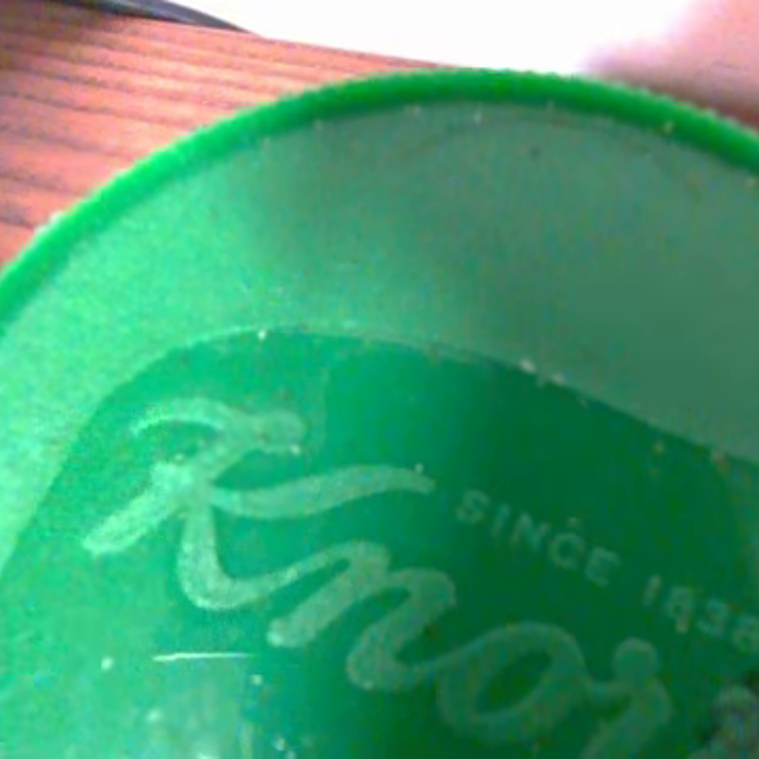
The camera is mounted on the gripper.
To center the Knorr container near column 460, row 464 on the tool axis, the gripper moves zero inches to the right and two inches up.
